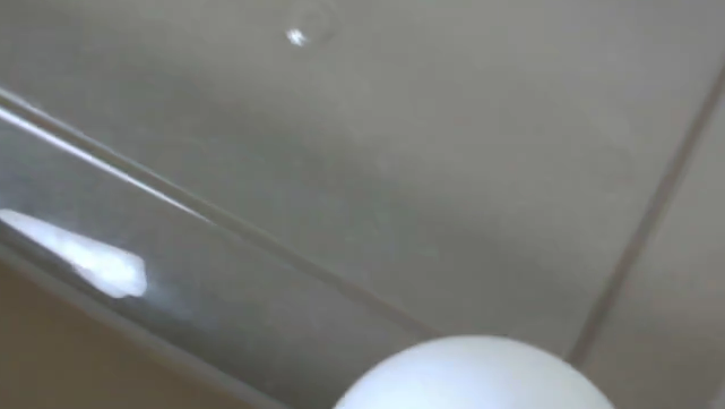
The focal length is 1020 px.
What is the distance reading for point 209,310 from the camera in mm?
237

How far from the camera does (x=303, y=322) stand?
0.757 feet

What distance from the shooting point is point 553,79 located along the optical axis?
0.217m

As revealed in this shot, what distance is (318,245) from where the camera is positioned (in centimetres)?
22.9

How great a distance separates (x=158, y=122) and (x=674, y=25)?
0.380 ft

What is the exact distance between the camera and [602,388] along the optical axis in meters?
0.214

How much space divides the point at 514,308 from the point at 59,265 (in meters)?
0.107

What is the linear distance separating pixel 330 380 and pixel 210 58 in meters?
0.077

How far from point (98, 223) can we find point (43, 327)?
0.093ft

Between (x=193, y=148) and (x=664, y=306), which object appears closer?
(x=664, y=306)

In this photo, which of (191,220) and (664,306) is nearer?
(664,306)

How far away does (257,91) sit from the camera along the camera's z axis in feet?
0.763

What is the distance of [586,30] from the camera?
0.709 ft

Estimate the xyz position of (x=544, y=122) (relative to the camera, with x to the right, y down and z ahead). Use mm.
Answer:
(39, -17, 218)

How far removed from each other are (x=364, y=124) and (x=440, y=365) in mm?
128

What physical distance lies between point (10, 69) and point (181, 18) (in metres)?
0.043

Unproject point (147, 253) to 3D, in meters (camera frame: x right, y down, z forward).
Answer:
(-0.049, 0.011, 0.240)

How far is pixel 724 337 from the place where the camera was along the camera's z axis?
20.8 cm

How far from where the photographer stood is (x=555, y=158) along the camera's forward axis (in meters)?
0.217

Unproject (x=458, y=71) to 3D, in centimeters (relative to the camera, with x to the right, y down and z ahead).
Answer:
(2.1, -2.9, 22.2)

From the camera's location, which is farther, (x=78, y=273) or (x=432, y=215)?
(x=78, y=273)
